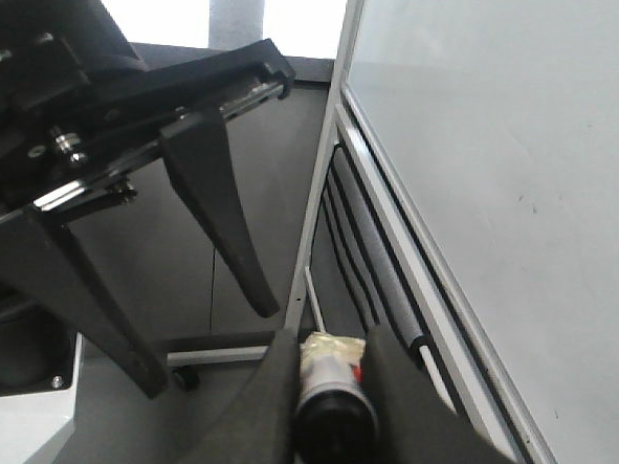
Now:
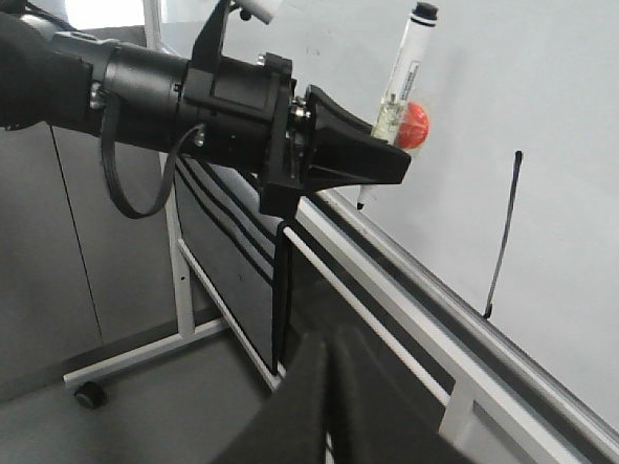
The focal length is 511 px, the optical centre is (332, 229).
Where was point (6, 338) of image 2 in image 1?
[130, 308]
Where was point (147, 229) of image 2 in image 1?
[279, 246]
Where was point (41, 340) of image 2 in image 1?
[158, 317]
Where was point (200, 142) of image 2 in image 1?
moved
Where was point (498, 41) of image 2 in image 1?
out of view
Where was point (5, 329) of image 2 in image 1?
[131, 300]
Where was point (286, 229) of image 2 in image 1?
[423, 348]
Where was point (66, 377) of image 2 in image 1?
[169, 355]
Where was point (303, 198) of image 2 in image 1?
[455, 333]
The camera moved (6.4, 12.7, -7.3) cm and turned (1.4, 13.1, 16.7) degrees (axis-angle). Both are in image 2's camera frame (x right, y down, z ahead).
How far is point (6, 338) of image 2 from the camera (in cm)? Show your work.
Same point in image 1: (130, 308)
Lens distortion: small
Without the rotation = (130, 308) rotated by (-1.4, -13.1, -16.7) degrees = (18, 412)
Parallax in y = 412 - 338 = 74 px
Pixels from centre = 412 - 229 = 183 px
Depth = (focal length × move down - pixels from centre × move ahead) / parallax = (511 × 12.7 - 183 × (-7.3)) / 74 = (6489.7 - (-1335.9)) / 74 = 7825.6 / 74 = 105.8 cm
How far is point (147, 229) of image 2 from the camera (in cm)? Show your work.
Same point in image 1: (279, 246)
Lens distortion: small
Without the rotation = (279, 246) rotated by (-1.4, -13.1, -16.7) degrees = (167, 292)
Parallax in y = 292 - 229 = 63 px
Pixels from centre = 292 - 229 = 63 px
Depth = (focal length × move down - pixels from centre × move ahead) / parallax = (511 × 12.7 - 63 × (-7.3)) / 63 = (6489.7 - (-459.9)) / 63 = 6949.6 / 63 = 110.3 cm
